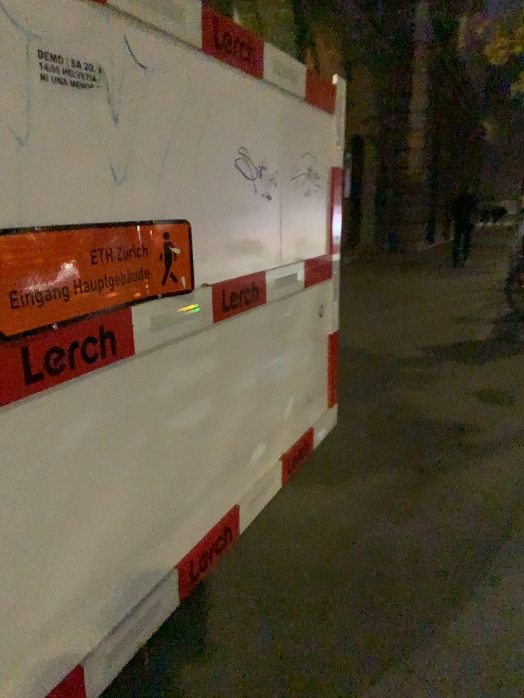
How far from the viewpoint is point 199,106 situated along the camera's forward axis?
6.59 ft

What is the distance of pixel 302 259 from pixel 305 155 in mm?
544

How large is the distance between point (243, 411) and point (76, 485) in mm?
1079

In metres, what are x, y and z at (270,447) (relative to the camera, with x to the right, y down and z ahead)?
(0.05, 0.53, 2.89)

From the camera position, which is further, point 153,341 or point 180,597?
point 180,597

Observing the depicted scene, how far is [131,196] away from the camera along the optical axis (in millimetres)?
1718

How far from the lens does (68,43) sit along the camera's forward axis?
4.69 ft

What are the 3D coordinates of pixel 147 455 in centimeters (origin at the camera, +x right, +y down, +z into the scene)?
(-37, 37, 189)

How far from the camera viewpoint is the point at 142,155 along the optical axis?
5.70 ft

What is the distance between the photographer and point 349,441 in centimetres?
358

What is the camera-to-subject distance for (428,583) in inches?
87.9

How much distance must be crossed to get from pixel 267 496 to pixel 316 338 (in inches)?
41.3

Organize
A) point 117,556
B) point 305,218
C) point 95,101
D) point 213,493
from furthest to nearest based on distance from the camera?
point 305,218
point 213,493
point 117,556
point 95,101

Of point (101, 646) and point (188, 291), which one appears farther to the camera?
point (188, 291)

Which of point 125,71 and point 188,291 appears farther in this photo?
point 188,291

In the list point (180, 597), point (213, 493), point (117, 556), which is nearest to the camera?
point (117, 556)

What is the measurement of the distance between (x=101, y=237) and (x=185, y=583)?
1330mm

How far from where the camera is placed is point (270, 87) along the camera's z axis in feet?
8.34

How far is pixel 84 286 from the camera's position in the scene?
1.53 m

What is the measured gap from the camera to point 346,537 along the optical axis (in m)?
2.55

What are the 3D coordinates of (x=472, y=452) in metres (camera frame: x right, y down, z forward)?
(1.24, 0.66, 3.40)

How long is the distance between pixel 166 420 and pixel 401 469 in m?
1.70

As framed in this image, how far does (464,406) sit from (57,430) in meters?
3.32
